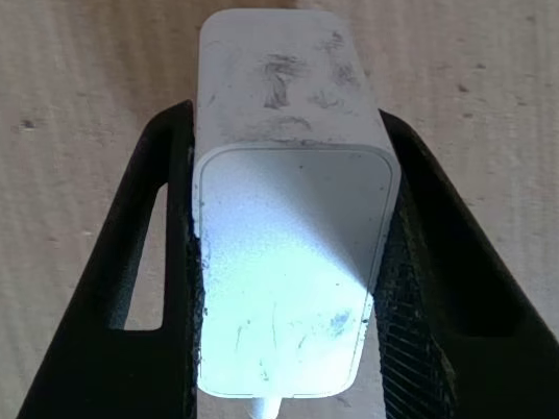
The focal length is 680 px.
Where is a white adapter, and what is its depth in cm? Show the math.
Position in the image: (295, 178)
Edge pixels: (194, 220), (389, 220)
Size in the image = 389 - 194 = 195 px
Real size ≈ 2.8 cm
Depth = focal length × real size / size in the image = 680 × 2.8 / 195 = 9.8 cm
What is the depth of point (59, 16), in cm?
13.7
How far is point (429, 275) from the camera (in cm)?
8.6
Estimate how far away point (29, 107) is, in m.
0.142
